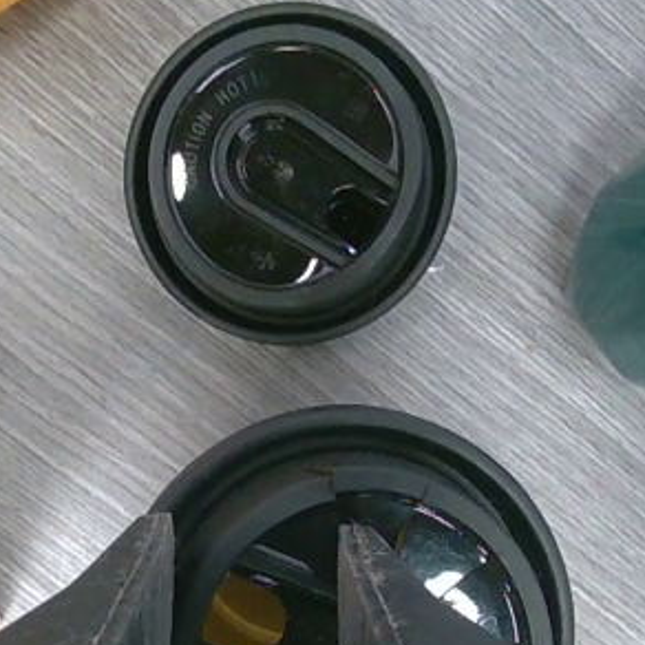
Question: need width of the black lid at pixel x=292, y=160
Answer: It's about 8.6 cm across.

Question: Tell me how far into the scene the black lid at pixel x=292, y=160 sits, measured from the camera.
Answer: That's 22.0 cm.

